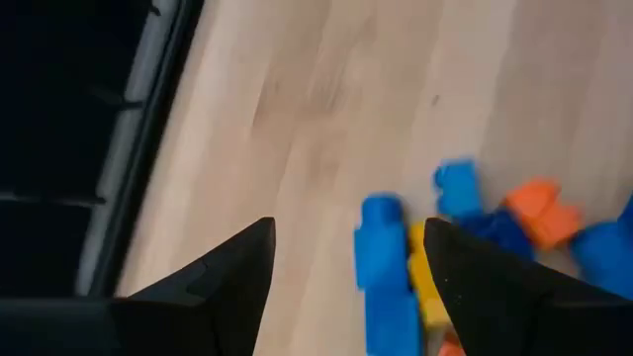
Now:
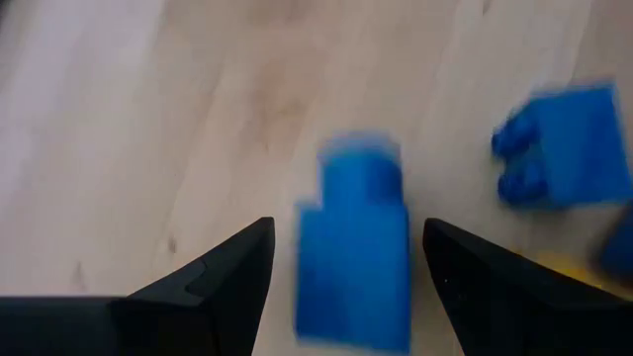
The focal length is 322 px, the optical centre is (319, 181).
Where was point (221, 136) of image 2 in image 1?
[292, 184]
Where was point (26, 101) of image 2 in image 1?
[185, 165]
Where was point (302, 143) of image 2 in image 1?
[336, 187]
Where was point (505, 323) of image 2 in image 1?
on the gripper
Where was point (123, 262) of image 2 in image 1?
hidden
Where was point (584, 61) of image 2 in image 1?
[490, 135]
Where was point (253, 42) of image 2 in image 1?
[307, 128]
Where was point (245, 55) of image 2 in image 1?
[303, 136]
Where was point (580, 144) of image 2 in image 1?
[461, 190]
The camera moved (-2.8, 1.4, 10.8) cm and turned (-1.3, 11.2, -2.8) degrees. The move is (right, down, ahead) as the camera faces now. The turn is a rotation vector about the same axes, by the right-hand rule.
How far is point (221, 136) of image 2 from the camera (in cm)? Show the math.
Match in image 1: (292, 184)
Lens distortion: small
Corrected for the turn = (292, 184) rotated by (1.3, -11.2, 2.8) degrees = (227, 174)
Parallax in y = 174 − 136 = 38 px
Pixels from centre = 174 − 181 = -7 px
Depth = (focal length × move down − pixels from centre × move ahead) ÷ parallax = (322 × 1.4 − (-7) × 10.8) ÷ 38 = (450.8 − (-75.6)) ÷ 38 = 526.4 ÷ 38 = 13.9 cm
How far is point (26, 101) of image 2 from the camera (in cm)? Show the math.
Match in image 1: (185, 165)
Lens distortion: small
Corrected for the turn = (185, 165) rotated by (1.3, -11.2, 2.8) degrees = (104, 147)
Parallax in x = 104 − 26 = 78 px
Pixels from centre = 104 − 319 = -215 px
Depth = (focal length × move right − pixels from centre × move ahead) ÷ parallax = (322 × (-2.8) − (-215) × 10.8) ÷ 78 = (-901.6 − (-2322)) ÷ 78 = 1420.4 ÷ 78 = 18.2 cm
